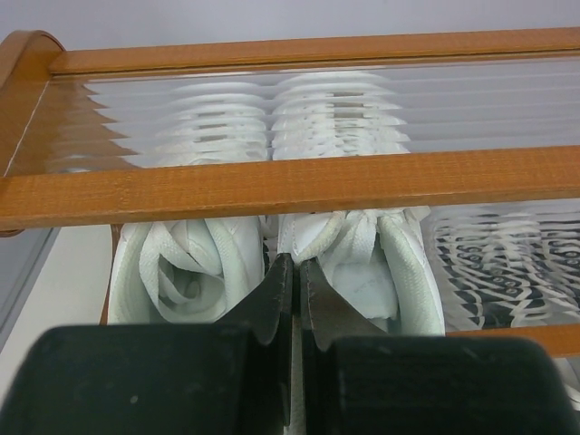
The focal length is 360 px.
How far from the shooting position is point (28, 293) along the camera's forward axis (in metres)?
0.424

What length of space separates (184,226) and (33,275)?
403mm

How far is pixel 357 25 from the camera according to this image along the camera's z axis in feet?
0.961

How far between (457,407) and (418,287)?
0.123 metres

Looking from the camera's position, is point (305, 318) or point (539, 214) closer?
point (305, 318)

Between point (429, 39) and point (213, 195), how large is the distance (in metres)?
0.143

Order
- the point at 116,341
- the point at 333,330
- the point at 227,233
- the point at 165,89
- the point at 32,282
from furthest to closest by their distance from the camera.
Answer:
the point at 32,282 → the point at 165,89 → the point at 227,233 → the point at 333,330 → the point at 116,341

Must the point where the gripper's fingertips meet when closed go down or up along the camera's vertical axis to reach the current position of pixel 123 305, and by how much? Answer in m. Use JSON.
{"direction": "down", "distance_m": 0.020}

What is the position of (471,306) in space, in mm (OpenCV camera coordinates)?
(167, 84, 331)

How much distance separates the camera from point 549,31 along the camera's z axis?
187mm

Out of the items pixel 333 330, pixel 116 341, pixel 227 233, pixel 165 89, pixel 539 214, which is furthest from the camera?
pixel 539 214

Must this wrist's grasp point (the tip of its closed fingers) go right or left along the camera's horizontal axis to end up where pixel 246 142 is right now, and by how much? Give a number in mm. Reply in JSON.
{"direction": "left", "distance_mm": 23}

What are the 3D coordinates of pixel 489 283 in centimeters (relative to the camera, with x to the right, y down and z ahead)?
(18.0, 6.0, 32.4)

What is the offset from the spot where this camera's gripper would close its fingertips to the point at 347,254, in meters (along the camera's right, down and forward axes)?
(0.021, -0.004, 0.000)

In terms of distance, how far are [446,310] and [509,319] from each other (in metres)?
0.071

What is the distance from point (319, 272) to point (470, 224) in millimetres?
295

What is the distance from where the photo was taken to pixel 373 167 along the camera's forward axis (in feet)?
0.452

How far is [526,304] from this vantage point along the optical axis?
0.298 meters

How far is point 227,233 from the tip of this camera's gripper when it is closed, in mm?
34

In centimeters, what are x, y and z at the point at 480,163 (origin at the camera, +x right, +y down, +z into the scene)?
(7.3, -2.2, 13.8)

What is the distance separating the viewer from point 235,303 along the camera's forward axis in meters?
0.160

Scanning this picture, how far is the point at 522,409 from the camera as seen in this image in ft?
0.095

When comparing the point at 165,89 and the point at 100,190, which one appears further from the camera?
the point at 165,89

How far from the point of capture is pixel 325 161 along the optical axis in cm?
13.9

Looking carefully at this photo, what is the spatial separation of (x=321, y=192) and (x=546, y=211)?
327 mm

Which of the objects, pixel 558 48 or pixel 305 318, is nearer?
pixel 305 318

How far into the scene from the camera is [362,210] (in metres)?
0.144
